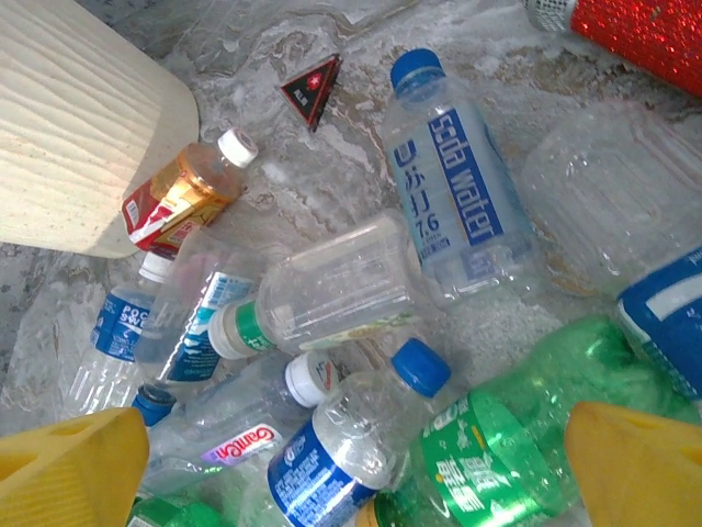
To bring the red bar near (647, 33) into the middle of the view after focusing on the small red-and-black triangle near (310, 88), should I tell the operator to pan left or right?
right
Suppose the image is mirrored across its vertical midline. Is the red label near (181, 191) then right or left of centre?
right
Scanning the image like a line of Arabic text, which would you come to first, the small red-and-black triangle near (310, 88) or the red bar near (647, 33)?
the red bar
With only the camera's flash as light, would the red bar near (647, 33) receive more flash light than the red label near (181, 191)?
yes
